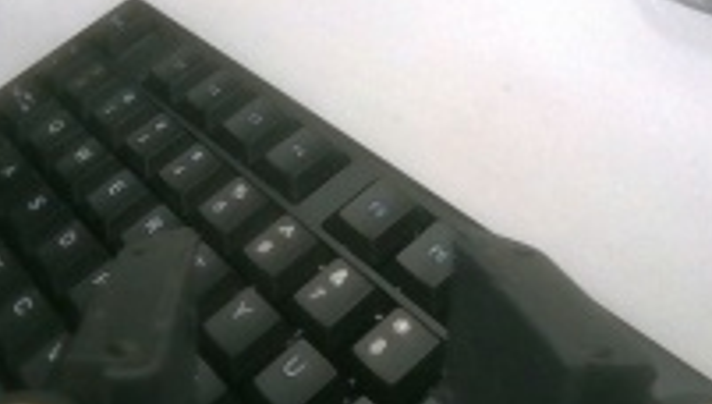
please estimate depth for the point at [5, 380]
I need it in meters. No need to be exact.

0.17

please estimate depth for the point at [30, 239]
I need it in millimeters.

195

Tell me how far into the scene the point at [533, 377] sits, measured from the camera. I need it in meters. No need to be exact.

0.08

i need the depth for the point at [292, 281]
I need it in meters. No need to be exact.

0.17

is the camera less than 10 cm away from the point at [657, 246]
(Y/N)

N.

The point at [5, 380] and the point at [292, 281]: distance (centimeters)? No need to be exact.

7

